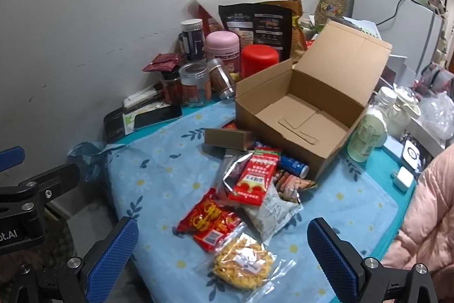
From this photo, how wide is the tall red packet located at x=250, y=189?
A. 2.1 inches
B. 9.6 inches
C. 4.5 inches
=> A. 2.1 inches
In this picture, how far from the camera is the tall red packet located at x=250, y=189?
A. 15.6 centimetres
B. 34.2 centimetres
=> B. 34.2 centimetres
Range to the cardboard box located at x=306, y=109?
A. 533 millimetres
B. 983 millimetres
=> A. 533 millimetres
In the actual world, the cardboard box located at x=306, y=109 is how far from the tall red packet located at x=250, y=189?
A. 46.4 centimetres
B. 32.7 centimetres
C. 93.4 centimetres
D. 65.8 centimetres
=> B. 32.7 centimetres
